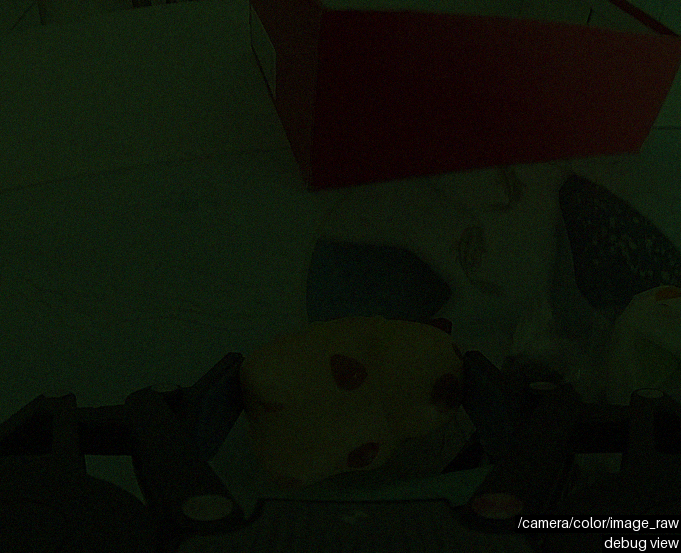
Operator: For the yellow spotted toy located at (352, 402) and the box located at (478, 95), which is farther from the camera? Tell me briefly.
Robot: The box is the farther one.
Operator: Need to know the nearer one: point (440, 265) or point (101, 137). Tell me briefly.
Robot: Point (440, 265) is closest.
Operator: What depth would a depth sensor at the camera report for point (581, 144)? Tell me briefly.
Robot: It's roughly 313 millimeters from the lens.
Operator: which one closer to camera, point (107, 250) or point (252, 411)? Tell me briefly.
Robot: It looks like point (252, 411) is nearer.
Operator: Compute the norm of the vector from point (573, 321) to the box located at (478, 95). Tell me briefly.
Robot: I get 132 millimeters.
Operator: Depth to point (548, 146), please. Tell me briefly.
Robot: Close to 304 millimeters.
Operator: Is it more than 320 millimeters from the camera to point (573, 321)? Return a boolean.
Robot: False
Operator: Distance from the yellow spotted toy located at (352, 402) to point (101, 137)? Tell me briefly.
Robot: The distance is about 271 millimeters.
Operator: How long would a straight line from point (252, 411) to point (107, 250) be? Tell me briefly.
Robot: Roughly 155 millimeters in a straight line.
